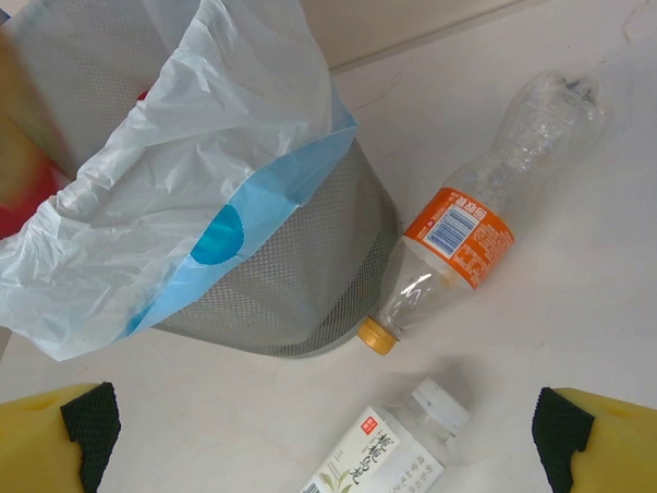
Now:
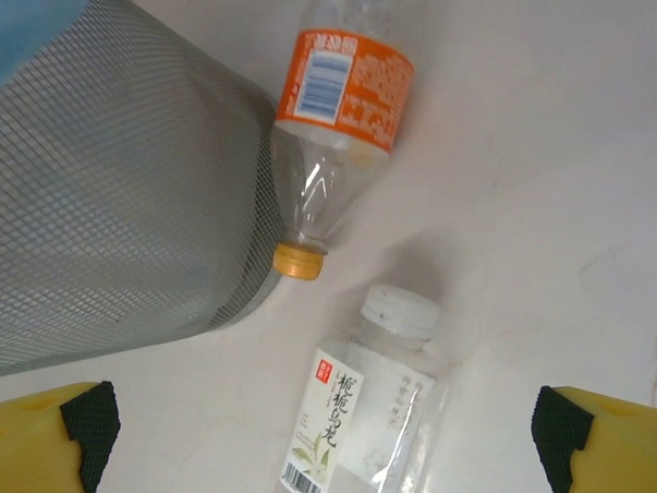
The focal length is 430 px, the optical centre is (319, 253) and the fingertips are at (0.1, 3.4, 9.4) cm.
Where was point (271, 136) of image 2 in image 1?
[395, 243]
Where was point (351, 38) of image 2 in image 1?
[483, 210]
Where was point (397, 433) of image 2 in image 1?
out of view
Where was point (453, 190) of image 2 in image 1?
[509, 336]
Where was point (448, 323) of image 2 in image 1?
[468, 430]
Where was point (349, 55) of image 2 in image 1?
[477, 219]
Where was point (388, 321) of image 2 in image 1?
[432, 409]
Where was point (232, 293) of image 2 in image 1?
[308, 338]
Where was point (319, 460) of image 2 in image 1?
[340, 490]
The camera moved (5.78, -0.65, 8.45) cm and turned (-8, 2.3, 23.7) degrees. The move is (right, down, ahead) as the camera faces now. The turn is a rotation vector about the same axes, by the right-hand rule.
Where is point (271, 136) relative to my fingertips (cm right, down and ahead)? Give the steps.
In image 1: (395, 243)
Lens distortion: small
Without the rotation = (395, 243) rotated by (8, -2.3, -23.7) degrees = (356, 158)
Parallax in x = 356 - 271 = 85 px
Pixels from centre = 356 - 319 = 37 px
Depth = (focal length * move right - pixels from centre * move ahead) / parallax = (430 * 5.78 - 37 * 8.45) / 85 = (2485.4 - 312.65) / 85 = 2172.75 / 85 = 25.6 cm
Right of the camera = (x - centre x) * depth / focal length = (271 - 319) * 25.6 / 430 = -2.9 cm
Down from the camera = (y - centre y) * depth / focal length = (136 - 253) * 25.6 / 430 = -7.0 cm
From the fingertips = (right, down, depth) - fingertips = (-2.9, -7.0, 25.6) - (0.1, 3.4, 9.4) = (-3.0, -10.4, 16.2) cm
Is that point where the fingertips would close? no
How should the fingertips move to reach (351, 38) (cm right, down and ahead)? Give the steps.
In image 1: (483, 210)
Lens distortion: small
Without the rotation = (483, 210) rotated by (8, -2.3, -23.7) degrees = (425, 90)
Parallax in x = 425 - 351 = 74 px
Pixels from centre = 425 - 319 = 106 px
Depth = (focal length * move right - pixels from centre * move ahead) / parallax = (430 * 5.78 - 106 * 8.45) / 74 = (2485.4 - 895.7) / 74 = 1589.7 / 74 = 21.5 cm
Right of the camera = (x - centre x) * depth / focal length = (351 - 319) * 21.5 / 430 = 1.6 cm
Down from the camera = (y - centre y) * depth / focal length = (38 - 253) * 21.5 / 430 = -10.8 cm
From the fingertips = (right, down, depth) - fingertips = (1.6, -10.8, 21.5) - (0.1, 3.4, 9.4) = (1.5, -14.2, 12.1) cm
Is that point where the fingertips would close? no
